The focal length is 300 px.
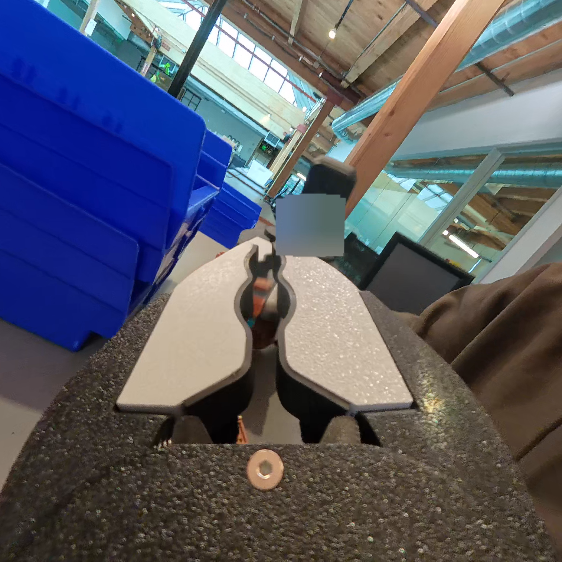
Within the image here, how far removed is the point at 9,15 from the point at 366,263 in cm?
172.3

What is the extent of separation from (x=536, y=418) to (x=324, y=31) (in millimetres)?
6121

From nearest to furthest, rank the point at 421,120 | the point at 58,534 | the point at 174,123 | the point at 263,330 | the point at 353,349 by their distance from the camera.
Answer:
the point at 58,534 → the point at 353,349 → the point at 174,123 → the point at 263,330 → the point at 421,120

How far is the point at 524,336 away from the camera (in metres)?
0.339

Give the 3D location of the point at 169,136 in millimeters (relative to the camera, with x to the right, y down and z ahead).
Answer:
(-60, -77, 152)

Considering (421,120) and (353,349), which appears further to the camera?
(421,120)

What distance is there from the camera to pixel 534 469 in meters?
0.260

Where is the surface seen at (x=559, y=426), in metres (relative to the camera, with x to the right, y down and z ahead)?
(0.232, 0.120, 0.269)

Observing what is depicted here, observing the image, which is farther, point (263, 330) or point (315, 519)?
point (263, 330)

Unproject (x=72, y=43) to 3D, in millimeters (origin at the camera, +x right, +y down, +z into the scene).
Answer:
(-100, -114, 132)

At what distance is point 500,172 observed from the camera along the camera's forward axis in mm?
3582

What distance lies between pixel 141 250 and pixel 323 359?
14.6 centimetres

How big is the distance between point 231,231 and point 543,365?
681mm

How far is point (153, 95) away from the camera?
143mm

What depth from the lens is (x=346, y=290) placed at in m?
0.097

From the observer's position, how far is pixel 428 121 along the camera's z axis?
4.415m

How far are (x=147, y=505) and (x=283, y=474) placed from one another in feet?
0.070

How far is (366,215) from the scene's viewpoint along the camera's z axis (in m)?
4.500

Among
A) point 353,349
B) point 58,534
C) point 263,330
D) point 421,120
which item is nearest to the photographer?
point 58,534

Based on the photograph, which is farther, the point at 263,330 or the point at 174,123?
the point at 263,330

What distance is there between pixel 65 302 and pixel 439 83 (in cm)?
197.5

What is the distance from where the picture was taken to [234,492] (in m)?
0.049

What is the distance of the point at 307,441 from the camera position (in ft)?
0.911
